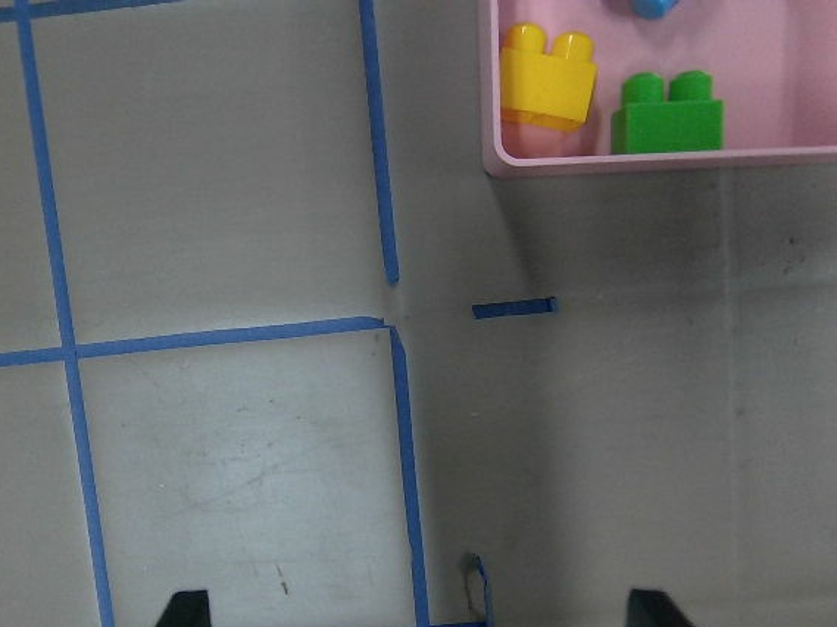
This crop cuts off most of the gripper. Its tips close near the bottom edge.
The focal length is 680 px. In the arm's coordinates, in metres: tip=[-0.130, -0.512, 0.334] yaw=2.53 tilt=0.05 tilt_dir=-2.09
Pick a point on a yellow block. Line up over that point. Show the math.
Yellow block: at (545, 87)
Going straight down, the gripper lands at: (393, 405)
Gap right in the picture ≈ 0.103 m
Gap up in the picture ≈ 0.212 m
Picture right, in the arm's axes = (cos(yaw), sin(yaw)) = (cos(2.53), sin(2.53)) = (-0.819, 0.574)
Picture up, in the arm's axes = (-sin(yaw), cos(yaw)) = (-0.574, -0.819)
Move = gap right * picture right + gap up * picture up = 0.103 * (-0.819, 0.574) + 0.212 * (-0.574, -0.819) = (-0.206, -0.115) m
New position = tip + move = (-0.130, -0.512) + (-0.206, -0.115) = (-0.336, -0.627) m
Length of the move = sqrt((-0.206)^2 + (-0.115)^2) = 0.236 m
Lined up to begin with (within 0.02 m)? 0.236 >= 0.02, so no
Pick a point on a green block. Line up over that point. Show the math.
Green block: at (684, 124)
Going straight down, the gripper lands at: (393, 405)
Gap right in the picture ≈ 0.193 m
Gap up in the picture ≈ 0.186 m
Picture right, in the arm's axes = (cos(yaw), sin(yaw)) = (cos(2.53), sin(2.53)) = (-0.819, 0.574)
Picture up, in the arm's axes = (-sin(yaw), cos(yaw)) = (-0.574, -0.819)
Move = gap right * picture right + gap up * picture up = 0.193 * (-0.819, 0.574) + 0.186 * (-0.574, -0.819) = (-0.265, -0.042) m
New position = tip + move = (-0.130, -0.512) + (-0.265, -0.042) = (-0.395, -0.554) m
Length of the move = sqrt((-0.265)^2 + (-0.042)^2) = 0.268 m
Lined up to begin with (within 0.02 m)? 0.268 >= 0.02, so no
